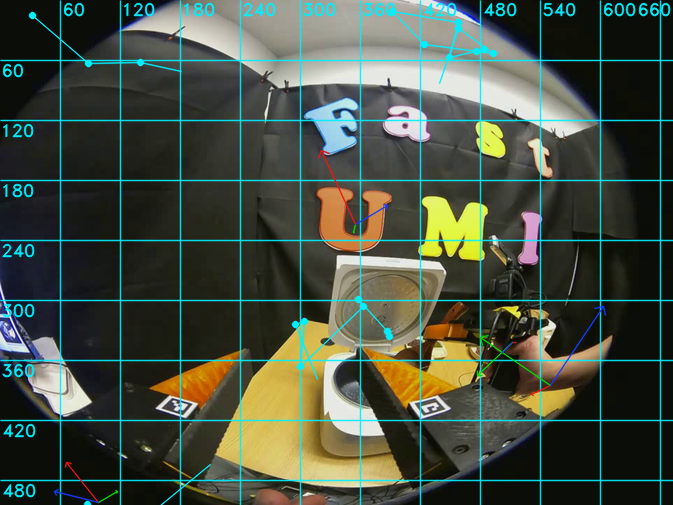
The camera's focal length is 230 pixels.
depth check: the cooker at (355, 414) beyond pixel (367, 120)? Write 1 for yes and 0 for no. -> 0
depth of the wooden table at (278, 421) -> 32.8 centimeters
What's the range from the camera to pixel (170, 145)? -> 47.4 centimeters
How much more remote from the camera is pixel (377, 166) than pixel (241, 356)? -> 77.4 centimeters
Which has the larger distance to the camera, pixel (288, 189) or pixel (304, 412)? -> Pixel (288, 189)
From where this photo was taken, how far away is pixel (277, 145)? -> 90.1 centimeters
